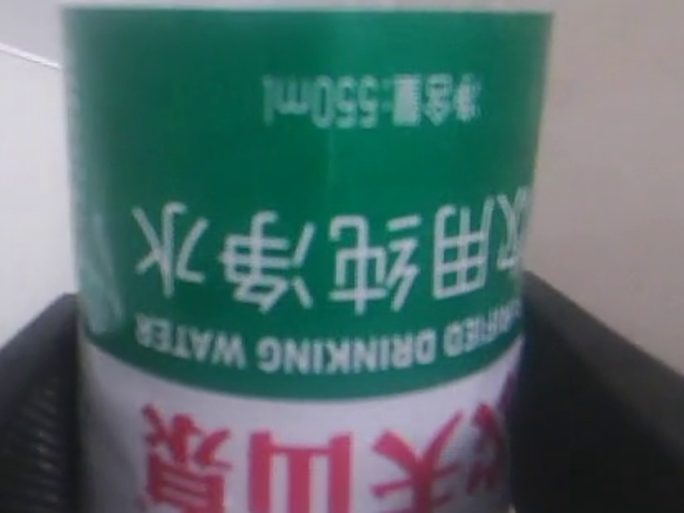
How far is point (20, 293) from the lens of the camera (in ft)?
1.96

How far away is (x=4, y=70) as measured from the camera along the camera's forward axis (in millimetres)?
595

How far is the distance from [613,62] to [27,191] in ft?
1.39

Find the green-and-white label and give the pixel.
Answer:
[303,245]

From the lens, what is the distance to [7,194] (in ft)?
1.95

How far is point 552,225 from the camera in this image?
0.49 metres

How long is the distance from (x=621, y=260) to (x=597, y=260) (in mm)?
13

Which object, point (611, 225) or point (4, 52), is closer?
point (611, 225)

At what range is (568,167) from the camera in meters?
0.49

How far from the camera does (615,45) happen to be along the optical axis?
0.49 meters

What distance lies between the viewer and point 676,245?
44.5cm

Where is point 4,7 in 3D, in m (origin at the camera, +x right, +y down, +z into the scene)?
(-0.224, -0.165, 0.515)

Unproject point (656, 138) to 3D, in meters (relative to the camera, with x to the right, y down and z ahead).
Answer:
(0.172, -0.066, 0.461)

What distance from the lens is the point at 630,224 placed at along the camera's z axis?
461 millimetres

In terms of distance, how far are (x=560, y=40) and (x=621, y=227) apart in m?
0.12

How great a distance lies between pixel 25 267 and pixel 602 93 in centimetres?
42.0
